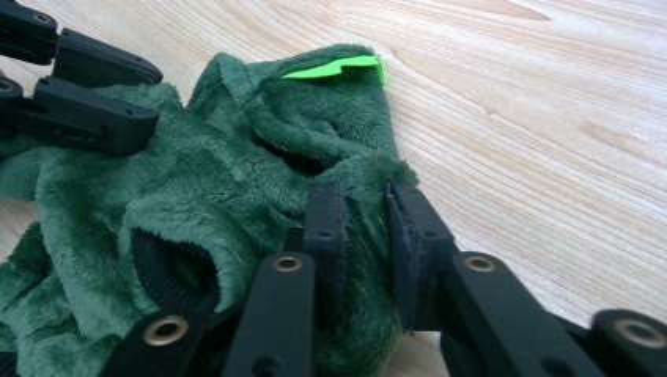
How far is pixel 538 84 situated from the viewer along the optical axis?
0.482ft

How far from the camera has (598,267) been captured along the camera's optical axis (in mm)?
112

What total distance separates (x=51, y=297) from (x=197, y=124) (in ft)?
0.23

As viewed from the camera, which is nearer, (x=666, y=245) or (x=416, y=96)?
(x=666, y=245)

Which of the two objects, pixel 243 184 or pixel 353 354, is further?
pixel 243 184

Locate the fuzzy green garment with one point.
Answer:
[195,195]

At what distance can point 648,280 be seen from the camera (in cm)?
10.8

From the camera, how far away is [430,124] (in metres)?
0.15

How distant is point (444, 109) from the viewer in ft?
0.49

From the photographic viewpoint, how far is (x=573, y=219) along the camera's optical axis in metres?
0.12

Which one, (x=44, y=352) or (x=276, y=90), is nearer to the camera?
(x=44, y=352)

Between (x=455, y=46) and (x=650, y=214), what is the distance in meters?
0.10

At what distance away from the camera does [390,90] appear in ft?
0.52

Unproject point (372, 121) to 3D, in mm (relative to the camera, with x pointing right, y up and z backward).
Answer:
(14, 24, -123)

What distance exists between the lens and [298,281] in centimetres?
6.2

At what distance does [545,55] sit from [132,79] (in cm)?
18.6

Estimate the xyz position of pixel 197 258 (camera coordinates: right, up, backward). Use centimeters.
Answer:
(-3.5, -1.8, -8.9)

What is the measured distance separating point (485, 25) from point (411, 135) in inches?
2.90
